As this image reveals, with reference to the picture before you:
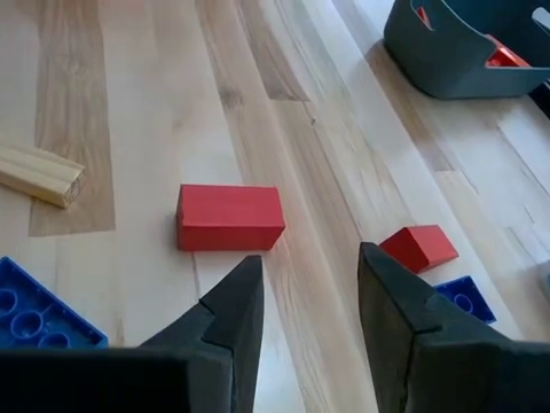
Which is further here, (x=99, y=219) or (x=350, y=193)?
(x=350, y=193)

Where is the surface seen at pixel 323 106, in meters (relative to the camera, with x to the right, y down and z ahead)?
(0.044, -0.091, 0.340)

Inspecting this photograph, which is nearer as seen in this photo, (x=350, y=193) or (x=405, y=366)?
(x=405, y=366)

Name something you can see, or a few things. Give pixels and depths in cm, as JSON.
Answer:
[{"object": "red block", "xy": [229, 216], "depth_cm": 21.1}]

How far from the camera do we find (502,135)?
402 millimetres

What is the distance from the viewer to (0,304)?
0.538 ft

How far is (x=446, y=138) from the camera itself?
370mm

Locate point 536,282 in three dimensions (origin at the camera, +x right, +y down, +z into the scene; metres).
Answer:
(0.206, 0.060, 0.299)

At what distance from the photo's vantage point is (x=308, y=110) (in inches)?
13.02

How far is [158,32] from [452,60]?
10.82 inches

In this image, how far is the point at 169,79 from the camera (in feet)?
0.980

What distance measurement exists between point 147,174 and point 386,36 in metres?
0.329

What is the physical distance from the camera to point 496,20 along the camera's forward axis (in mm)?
487

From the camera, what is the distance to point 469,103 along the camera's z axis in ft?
1.374

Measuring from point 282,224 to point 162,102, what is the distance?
0.144 m

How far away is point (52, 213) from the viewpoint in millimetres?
210

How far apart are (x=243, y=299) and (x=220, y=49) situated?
1.024ft

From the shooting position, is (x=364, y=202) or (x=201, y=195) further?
(x=364, y=202)
